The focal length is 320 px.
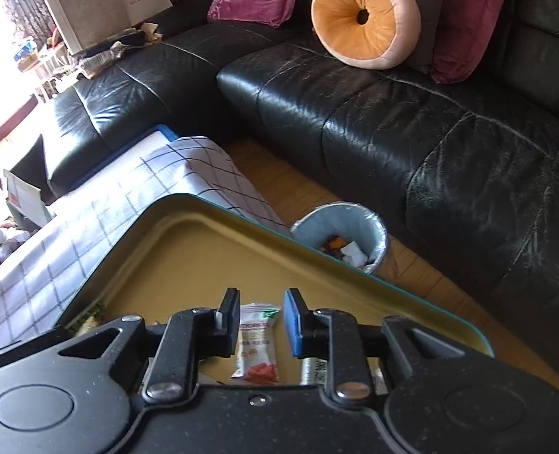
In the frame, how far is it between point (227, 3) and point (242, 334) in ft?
5.440

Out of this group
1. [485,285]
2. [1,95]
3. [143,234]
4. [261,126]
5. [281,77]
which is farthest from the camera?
[1,95]

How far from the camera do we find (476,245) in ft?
1.773

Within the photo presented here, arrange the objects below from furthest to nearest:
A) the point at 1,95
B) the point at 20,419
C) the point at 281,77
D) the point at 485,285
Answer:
the point at 1,95 → the point at 281,77 → the point at 485,285 → the point at 20,419

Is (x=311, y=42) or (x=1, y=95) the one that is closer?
(x=311, y=42)

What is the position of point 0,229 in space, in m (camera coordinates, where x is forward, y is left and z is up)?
(0.606, 0.722, -0.010)

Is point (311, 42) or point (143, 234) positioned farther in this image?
point (311, 42)

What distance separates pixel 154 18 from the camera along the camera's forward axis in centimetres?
149.6

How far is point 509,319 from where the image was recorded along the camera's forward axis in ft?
1.848

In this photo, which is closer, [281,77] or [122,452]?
[122,452]

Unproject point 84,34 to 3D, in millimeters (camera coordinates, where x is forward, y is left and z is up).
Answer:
(1372, 1116, 1123)

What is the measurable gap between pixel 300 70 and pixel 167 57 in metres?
0.646

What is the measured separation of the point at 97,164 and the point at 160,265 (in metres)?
0.874

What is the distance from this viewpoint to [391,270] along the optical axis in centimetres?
67.3

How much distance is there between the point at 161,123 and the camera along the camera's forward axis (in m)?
1.014

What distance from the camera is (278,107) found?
87.1 cm

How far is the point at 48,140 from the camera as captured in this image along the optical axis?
1.089 metres

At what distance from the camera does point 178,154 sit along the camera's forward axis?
0.363 m

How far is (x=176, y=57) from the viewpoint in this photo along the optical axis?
115.5 centimetres

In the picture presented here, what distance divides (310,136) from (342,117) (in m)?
0.105

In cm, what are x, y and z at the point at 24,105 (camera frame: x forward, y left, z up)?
(157.8, 173.8, 83.3)

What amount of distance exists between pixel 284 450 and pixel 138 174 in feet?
1.163

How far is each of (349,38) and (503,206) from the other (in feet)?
2.124
